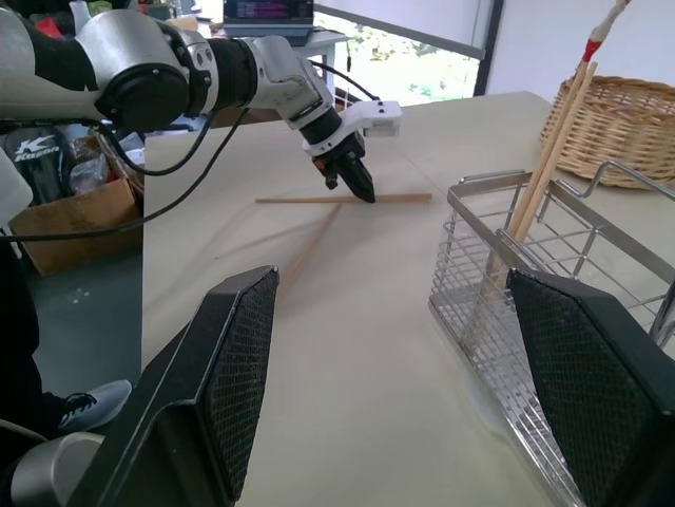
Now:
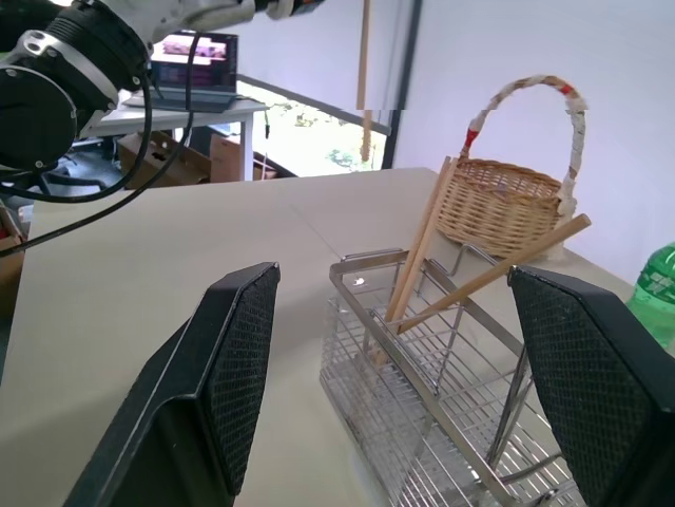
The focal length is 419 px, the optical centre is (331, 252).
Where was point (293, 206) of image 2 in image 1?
[386, 138]
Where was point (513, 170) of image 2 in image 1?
[639, 87]
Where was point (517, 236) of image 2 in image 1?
[643, 162]
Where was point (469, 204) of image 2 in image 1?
[587, 127]
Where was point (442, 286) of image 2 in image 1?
[571, 209]
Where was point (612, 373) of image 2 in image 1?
on the gripper
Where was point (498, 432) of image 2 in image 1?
hidden
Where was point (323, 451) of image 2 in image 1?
[437, 372]
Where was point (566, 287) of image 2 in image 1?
on the gripper
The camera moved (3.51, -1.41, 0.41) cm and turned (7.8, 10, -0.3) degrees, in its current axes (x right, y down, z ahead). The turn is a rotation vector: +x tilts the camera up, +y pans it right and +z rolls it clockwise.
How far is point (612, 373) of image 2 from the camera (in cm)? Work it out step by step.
Match in image 1: it moves with the camera, so can't triangulate
Depth ≈ 6.3 cm
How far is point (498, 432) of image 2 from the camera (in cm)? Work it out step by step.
Match in image 1: hidden, so can't triangulate
Depth ≈ 24.5 cm
